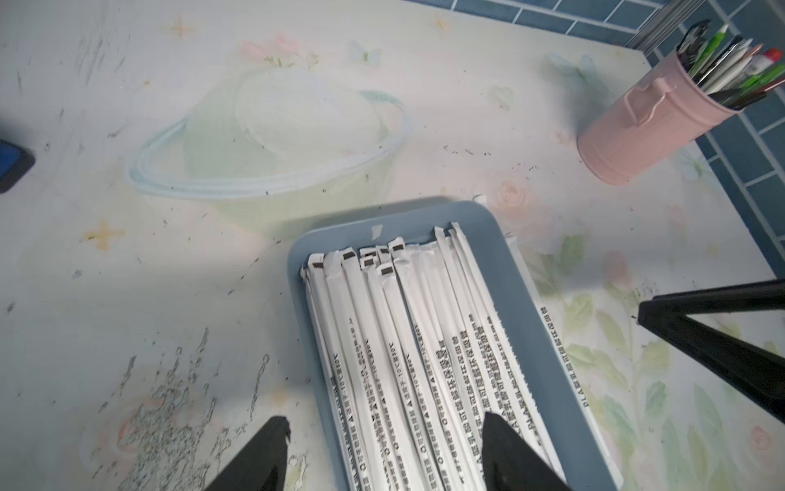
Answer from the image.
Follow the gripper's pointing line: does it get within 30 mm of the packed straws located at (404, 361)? no
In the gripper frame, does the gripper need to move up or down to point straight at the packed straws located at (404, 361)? down
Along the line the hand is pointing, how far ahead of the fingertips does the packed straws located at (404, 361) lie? 9.8 cm
